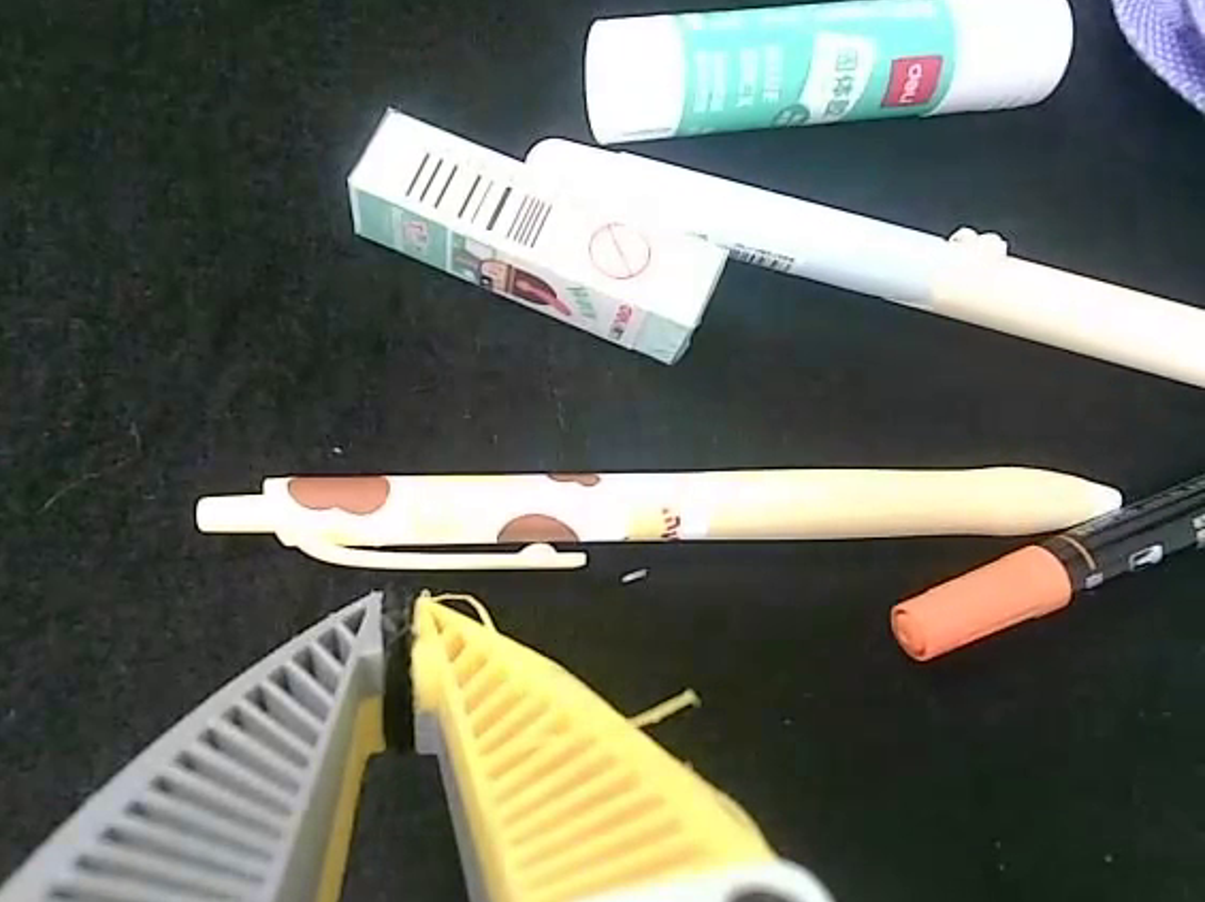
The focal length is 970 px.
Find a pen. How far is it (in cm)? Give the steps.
Location: (694, 504)
Edges: (197, 525), (1116, 512)
Span in the image = √((1116 − 197)² + (525 − 512)²) = 919 px
True span ≈ 15.1 cm
Depth = focal length × true span / span in the image = 970 × 15.1 / 919 = 15.9 cm
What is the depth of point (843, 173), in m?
0.181
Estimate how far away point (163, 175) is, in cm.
17.7
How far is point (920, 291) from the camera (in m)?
0.169
